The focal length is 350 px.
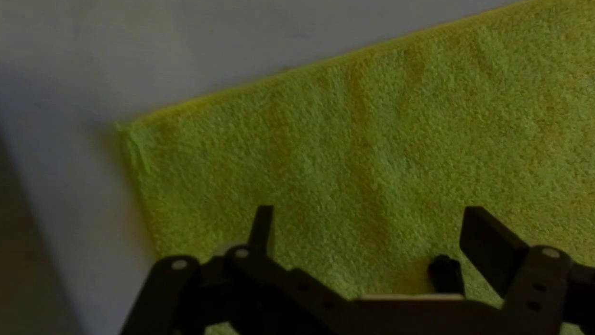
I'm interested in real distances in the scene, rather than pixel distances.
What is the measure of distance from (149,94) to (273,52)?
0.071m

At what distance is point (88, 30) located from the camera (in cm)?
18.5

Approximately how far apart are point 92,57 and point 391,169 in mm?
175

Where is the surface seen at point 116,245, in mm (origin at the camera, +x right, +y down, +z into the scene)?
(-105, 45, 204)

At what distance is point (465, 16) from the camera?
0.196 meters

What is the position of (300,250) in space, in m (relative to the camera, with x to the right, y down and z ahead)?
(0.002, 0.050, 0.211)

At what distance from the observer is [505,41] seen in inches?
7.82

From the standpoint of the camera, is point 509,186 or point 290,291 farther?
point 509,186

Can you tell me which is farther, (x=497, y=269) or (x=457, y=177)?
(x=457, y=177)

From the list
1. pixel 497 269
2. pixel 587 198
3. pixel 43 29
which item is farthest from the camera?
pixel 587 198

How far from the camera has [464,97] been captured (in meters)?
0.202

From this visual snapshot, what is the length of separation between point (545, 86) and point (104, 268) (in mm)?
279

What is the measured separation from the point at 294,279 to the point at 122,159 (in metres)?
0.145

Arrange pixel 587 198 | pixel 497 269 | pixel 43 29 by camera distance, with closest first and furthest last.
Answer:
pixel 497 269
pixel 43 29
pixel 587 198

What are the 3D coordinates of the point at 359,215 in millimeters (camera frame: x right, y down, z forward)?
(37, 29, 209)

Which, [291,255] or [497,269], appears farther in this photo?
[291,255]

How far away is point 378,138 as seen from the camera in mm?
203

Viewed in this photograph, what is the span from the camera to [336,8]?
0.191m

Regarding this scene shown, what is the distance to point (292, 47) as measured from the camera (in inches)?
7.61

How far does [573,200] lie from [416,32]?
143 millimetres

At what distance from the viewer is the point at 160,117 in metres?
0.193

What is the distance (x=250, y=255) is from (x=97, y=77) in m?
0.141

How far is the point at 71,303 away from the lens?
0.682 ft
